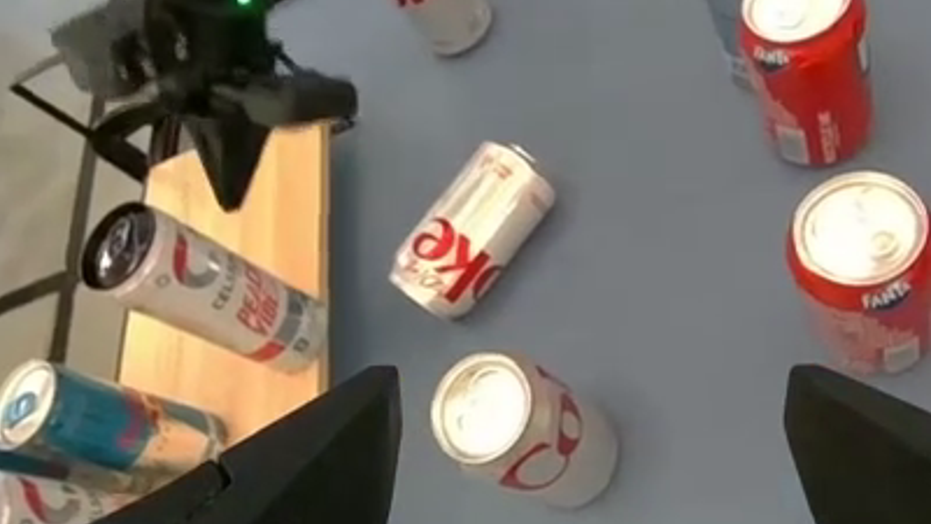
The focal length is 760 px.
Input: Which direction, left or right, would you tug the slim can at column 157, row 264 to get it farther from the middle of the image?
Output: left
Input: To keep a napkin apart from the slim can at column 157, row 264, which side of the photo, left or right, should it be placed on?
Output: right
